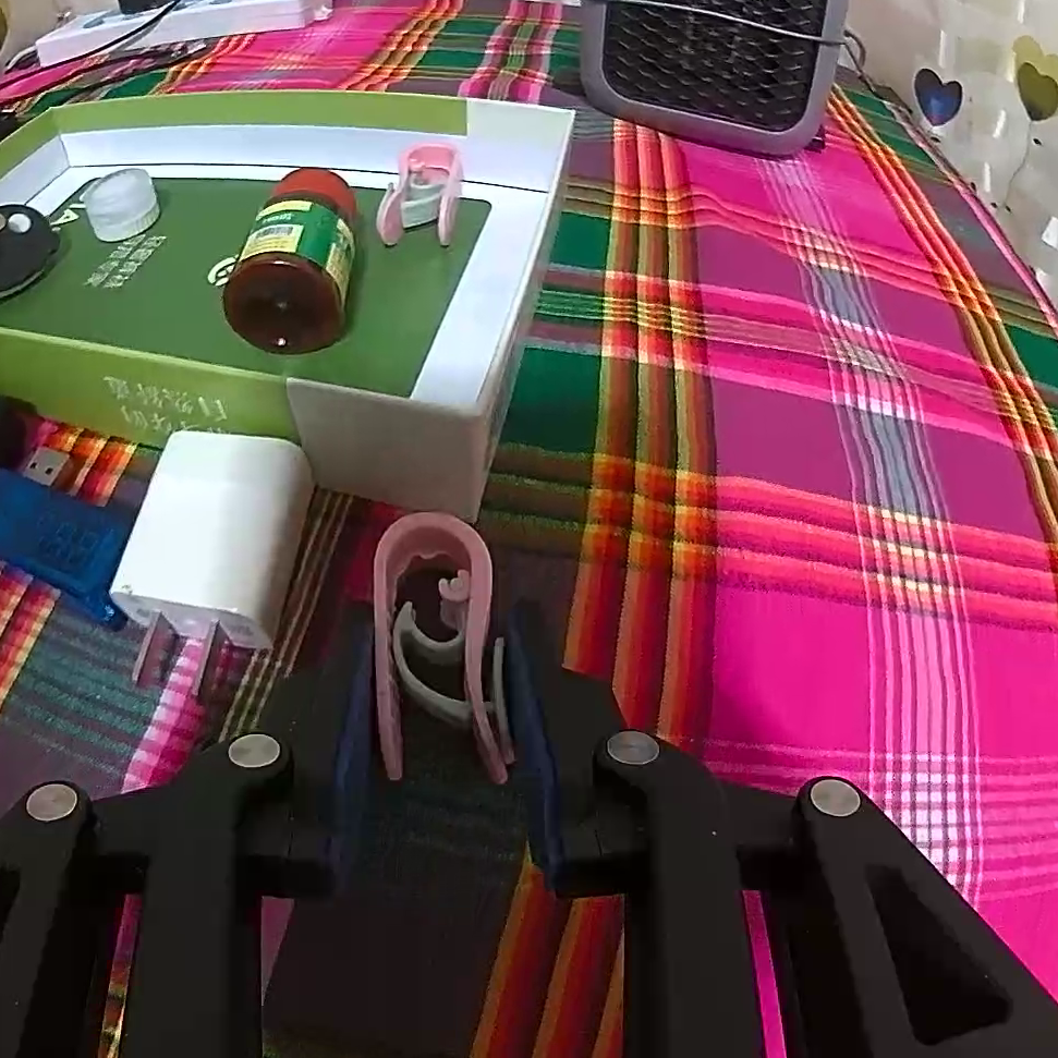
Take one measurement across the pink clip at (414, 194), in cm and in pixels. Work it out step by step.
Physical span ≈ 2.1 cm
Opposite edges: (389, 191), (456, 200)
Span in the image = √((456 - 389)² + (200 - 191)²) = 68 px
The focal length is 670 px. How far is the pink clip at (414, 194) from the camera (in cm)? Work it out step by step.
Depth = focal length × physical span / span in the image = 670 × 2.1 / 68 = 20.7 cm
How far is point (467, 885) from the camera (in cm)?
9.8
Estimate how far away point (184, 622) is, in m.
0.121
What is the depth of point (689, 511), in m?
0.145
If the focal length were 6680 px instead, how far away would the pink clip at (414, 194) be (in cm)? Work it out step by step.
Depth = focal length × physical span / span in the image = 6680 × 2.1 / 68 = 206.3 cm
